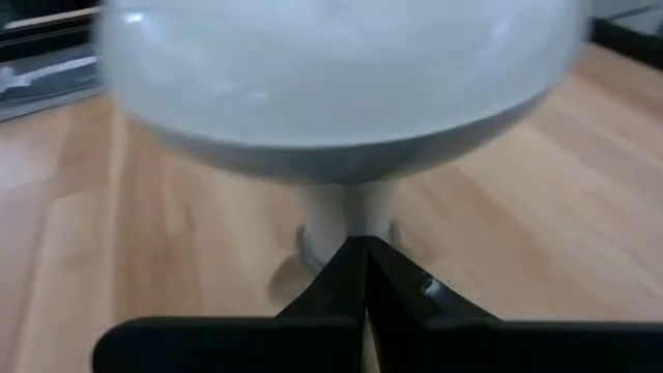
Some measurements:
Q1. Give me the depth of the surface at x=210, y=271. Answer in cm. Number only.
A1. 21.7

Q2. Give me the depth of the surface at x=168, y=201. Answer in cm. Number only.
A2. 26.3

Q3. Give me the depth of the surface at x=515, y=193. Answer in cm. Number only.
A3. 24.5

